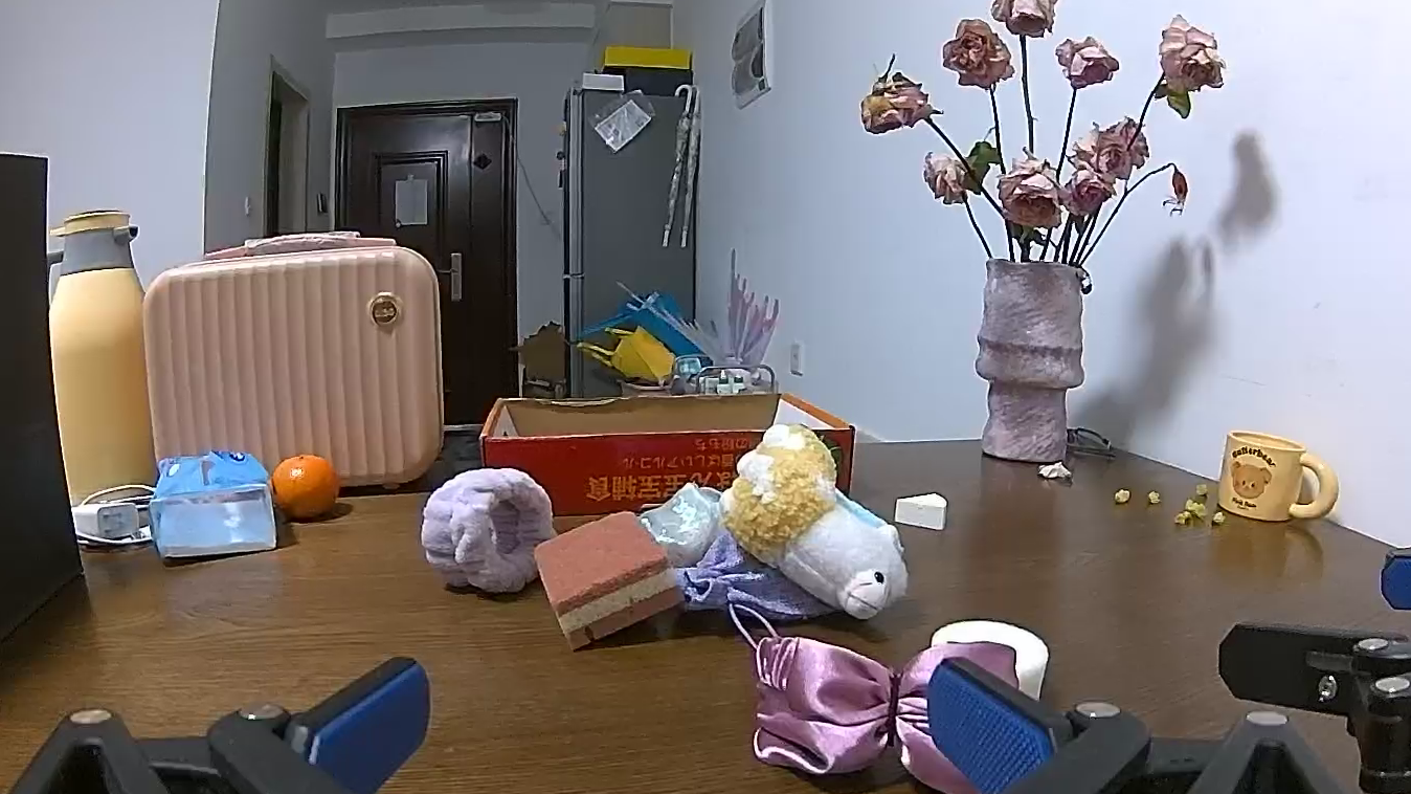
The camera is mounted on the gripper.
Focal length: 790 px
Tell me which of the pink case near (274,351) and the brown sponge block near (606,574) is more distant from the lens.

The pink case

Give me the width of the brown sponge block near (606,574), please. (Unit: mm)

About 67 mm

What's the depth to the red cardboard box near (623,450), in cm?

About 65.6 cm

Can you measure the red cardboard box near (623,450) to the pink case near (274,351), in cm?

About 34.7 cm

